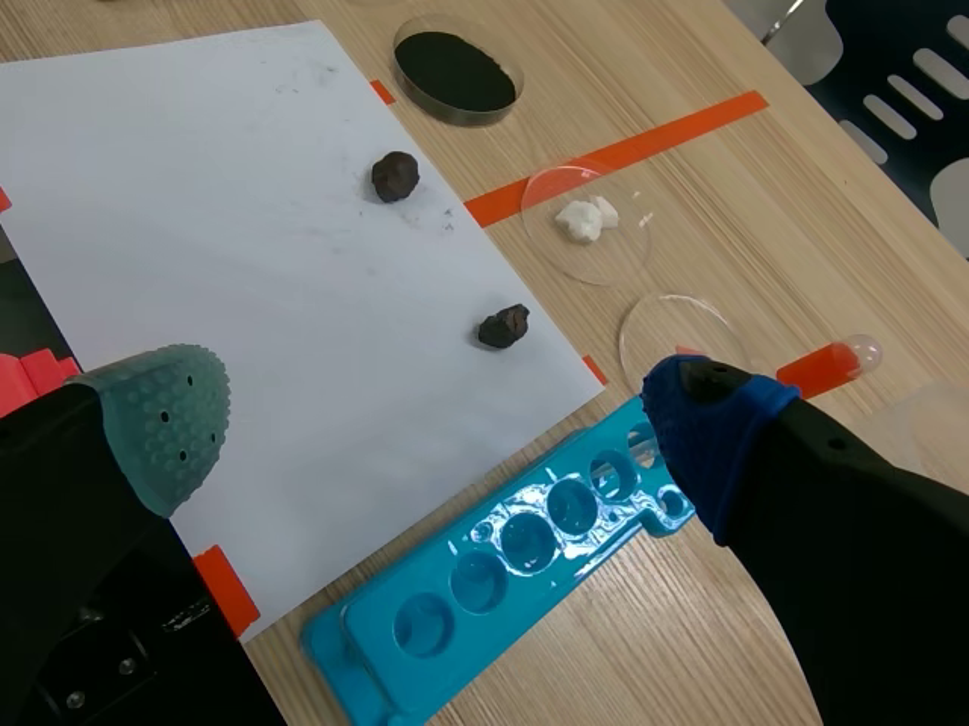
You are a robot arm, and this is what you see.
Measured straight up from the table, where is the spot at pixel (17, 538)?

Roughly 0.185 m

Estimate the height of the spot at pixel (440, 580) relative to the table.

Roughly 0.023 m

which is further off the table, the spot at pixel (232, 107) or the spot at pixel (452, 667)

The spot at pixel (452, 667)

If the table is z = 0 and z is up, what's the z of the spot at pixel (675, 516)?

Roughly 0.022 m

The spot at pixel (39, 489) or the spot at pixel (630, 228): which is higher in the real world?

The spot at pixel (39, 489)

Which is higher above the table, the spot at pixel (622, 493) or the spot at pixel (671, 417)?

The spot at pixel (671, 417)

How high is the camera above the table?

Roughly 0.274 m

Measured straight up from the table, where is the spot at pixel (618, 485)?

Roughly 0.019 m

